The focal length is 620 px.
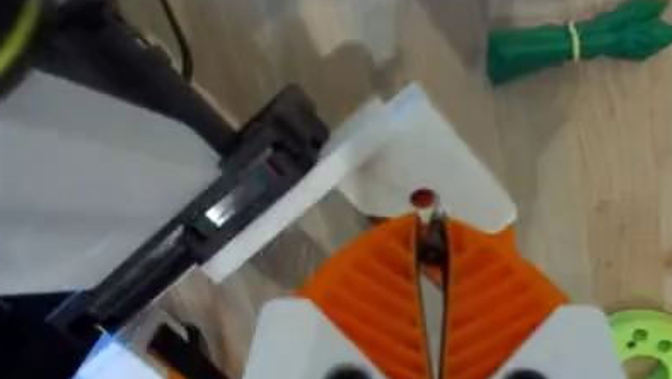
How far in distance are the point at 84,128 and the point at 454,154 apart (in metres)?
0.105

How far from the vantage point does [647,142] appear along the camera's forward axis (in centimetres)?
35.0

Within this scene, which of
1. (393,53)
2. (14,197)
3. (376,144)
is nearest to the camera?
(14,197)

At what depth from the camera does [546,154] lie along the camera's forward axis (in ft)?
1.183

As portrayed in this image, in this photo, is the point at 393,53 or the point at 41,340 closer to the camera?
the point at 393,53

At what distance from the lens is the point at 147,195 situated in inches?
6.65

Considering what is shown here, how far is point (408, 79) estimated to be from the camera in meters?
0.356

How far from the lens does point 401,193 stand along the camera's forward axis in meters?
0.200

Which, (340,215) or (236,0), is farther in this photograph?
(340,215)

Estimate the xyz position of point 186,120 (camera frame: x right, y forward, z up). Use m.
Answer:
(-0.045, 0.203, 0.021)

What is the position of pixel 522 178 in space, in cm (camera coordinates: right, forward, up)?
(11.3, 36.7, 0.7)

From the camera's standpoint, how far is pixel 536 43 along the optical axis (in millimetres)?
322

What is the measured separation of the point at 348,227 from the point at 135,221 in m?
0.228

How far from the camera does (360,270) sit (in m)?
0.171

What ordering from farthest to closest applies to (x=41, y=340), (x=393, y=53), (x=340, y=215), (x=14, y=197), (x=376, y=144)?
(x=41, y=340) → (x=340, y=215) → (x=393, y=53) → (x=376, y=144) → (x=14, y=197)

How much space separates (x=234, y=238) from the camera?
0.189m

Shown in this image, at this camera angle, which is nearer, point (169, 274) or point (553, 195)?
point (169, 274)

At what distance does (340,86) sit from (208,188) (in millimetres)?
192

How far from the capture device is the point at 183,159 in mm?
171

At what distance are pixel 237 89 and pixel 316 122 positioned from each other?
0.568ft

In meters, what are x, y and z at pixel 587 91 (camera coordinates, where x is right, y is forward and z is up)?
(0.143, 0.345, 0.057)

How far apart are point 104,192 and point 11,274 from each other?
30mm

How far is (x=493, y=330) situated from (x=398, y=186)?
6.1 cm
